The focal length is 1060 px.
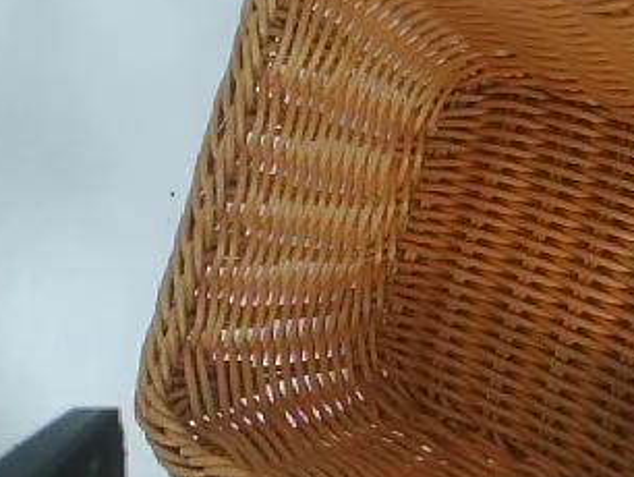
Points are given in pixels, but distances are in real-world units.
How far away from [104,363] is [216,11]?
0.529ft

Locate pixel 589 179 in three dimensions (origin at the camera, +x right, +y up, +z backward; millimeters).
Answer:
(87, 19, -334)

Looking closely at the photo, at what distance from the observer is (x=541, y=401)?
338mm

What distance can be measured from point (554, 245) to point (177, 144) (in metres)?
0.197

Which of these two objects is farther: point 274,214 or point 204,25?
point 204,25

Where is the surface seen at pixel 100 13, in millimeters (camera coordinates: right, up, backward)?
(-102, 108, -524)

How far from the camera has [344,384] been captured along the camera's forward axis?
374 mm

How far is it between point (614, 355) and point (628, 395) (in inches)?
0.51

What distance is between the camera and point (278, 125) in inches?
13.46

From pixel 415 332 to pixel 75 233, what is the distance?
0.204 metres

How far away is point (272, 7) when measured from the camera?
325 mm

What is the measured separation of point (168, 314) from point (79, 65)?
225mm

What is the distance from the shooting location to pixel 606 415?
0.320 meters

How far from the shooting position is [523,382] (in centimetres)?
34.2

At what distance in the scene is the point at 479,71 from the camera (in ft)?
1.204

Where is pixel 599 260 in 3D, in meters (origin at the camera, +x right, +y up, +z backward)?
(0.089, -0.007, -0.327)

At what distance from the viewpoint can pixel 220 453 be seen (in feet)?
1.080

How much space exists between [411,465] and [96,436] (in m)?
0.237

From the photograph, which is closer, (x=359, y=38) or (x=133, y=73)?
(x=359, y=38)

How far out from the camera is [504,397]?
0.346 m

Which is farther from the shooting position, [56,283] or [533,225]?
[56,283]
